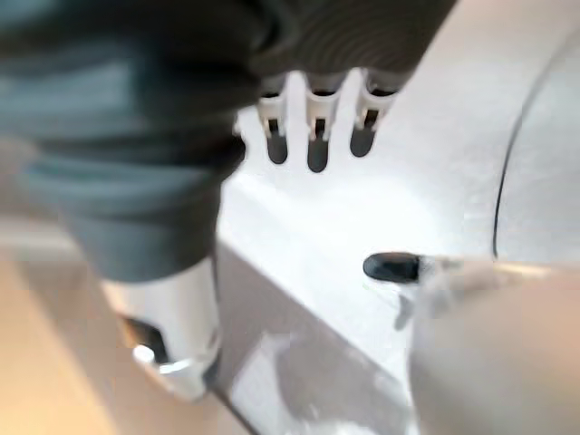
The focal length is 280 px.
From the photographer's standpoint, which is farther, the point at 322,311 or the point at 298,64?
the point at 322,311

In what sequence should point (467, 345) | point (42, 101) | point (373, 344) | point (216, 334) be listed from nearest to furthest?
point (42, 101)
point (216, 334)
point (467, 345)
point (373, 344)

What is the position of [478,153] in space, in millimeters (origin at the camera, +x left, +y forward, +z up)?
(-415, 591, 160)

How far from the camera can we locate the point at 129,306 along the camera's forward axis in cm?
6.8

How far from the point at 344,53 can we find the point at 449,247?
0.59m

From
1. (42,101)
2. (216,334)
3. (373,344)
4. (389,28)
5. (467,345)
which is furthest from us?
(373,344)

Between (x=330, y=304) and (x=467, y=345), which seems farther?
(x=330, y=304)

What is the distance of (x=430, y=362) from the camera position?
160mm

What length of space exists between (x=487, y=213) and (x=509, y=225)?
0.142ft

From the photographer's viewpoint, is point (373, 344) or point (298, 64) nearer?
point (298, 64)

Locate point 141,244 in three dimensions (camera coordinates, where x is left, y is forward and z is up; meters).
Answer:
(0.028, 0.061, -0.003)

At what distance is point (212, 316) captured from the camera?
3.37 inches

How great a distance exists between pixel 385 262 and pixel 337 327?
6.55 inches

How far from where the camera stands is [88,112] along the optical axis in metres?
0.05

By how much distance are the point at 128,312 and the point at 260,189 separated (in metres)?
0.64

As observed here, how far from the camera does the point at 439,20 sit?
0.220ft

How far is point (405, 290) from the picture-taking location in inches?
22.08

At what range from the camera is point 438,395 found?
152mm

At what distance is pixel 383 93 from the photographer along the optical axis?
13.2 cm

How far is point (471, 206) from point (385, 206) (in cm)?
15.8

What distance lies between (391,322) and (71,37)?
24.11 inches

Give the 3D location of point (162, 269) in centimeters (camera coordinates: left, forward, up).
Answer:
(2.6, 6.6, -0.9)

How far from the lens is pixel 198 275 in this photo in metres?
0.07
